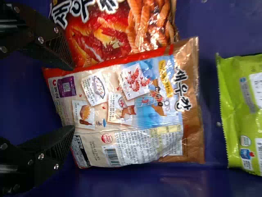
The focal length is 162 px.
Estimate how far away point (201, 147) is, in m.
0.225
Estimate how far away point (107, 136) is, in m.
0.219
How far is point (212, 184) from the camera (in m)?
0.185
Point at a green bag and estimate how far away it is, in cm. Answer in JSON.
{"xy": [245, 115], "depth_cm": 18.5}
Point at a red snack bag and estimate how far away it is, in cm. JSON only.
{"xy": [118, 28], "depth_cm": 21.4}
